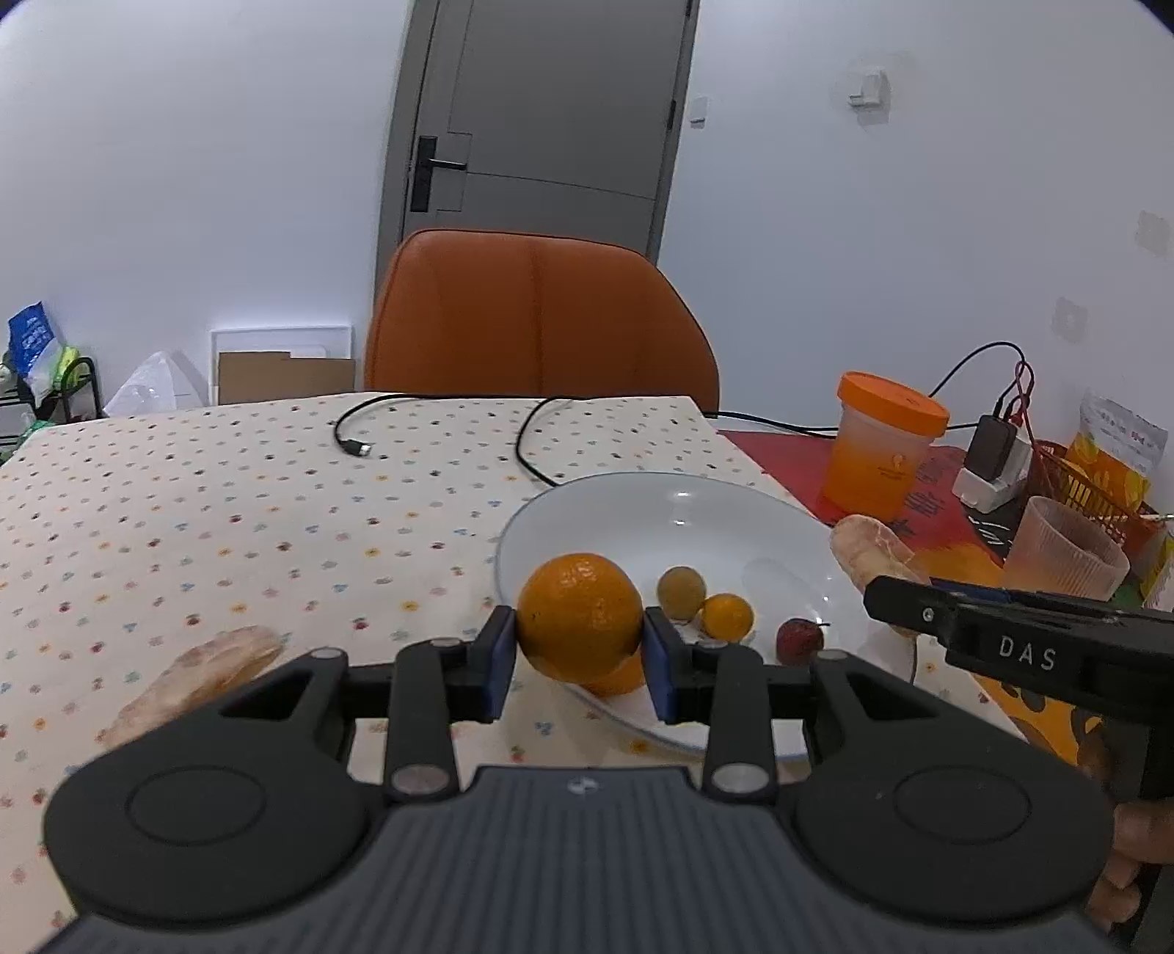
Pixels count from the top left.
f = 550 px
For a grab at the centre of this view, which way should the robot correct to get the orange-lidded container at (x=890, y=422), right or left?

Right

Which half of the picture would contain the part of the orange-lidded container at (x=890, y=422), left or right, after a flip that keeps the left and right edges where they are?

Right

